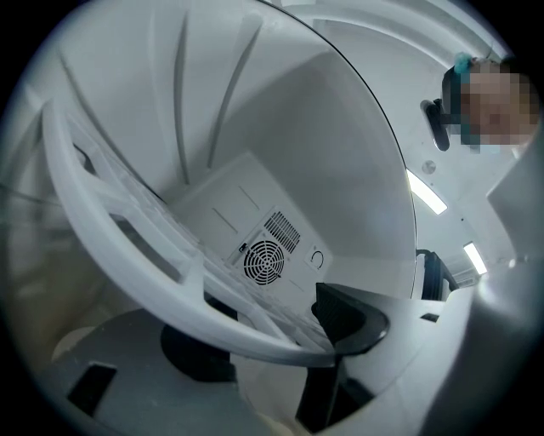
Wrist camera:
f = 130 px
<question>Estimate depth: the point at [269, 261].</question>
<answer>21.4 centimeters</answer>
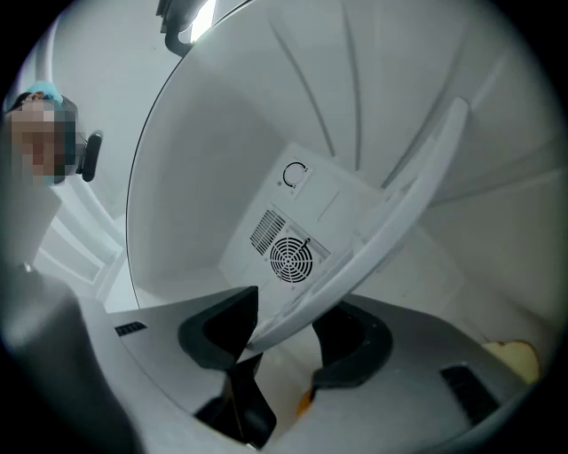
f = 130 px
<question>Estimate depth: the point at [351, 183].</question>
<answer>18.0 centimeters</answer>
